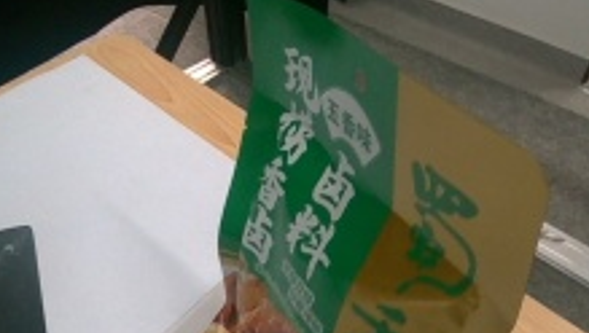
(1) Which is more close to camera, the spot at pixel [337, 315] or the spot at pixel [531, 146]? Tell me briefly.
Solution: The spot at pixel [337, 315], by the look of it.
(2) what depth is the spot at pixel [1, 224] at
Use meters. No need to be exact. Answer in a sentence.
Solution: It's roughly 0.43 m from the lens.
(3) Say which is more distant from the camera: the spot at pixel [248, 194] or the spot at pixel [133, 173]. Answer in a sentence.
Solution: It's the spot at pixel [133, 173].
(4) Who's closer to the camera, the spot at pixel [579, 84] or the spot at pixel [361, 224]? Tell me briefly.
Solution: The spot at pixel [361, 224].
